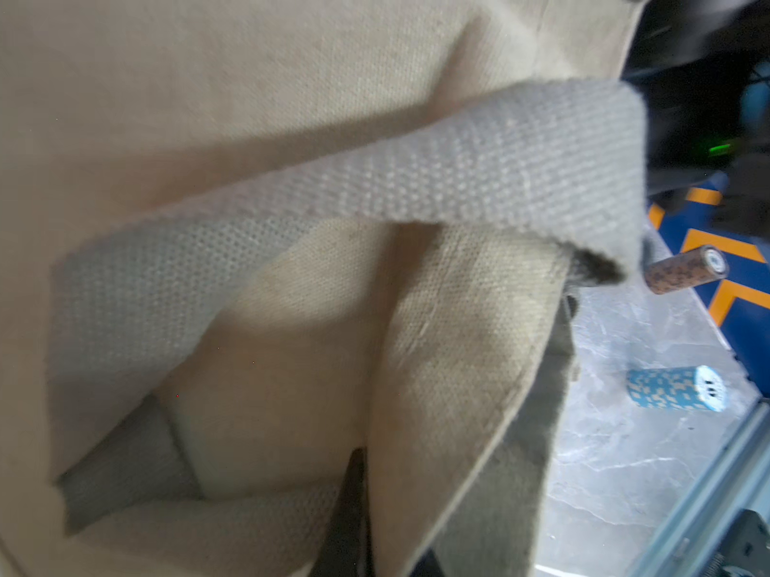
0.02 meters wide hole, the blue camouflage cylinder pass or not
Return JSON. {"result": false}
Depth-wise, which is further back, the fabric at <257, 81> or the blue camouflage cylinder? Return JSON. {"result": "blue camouflage cylinder"}
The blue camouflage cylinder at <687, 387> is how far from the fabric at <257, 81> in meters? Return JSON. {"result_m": 0.433}
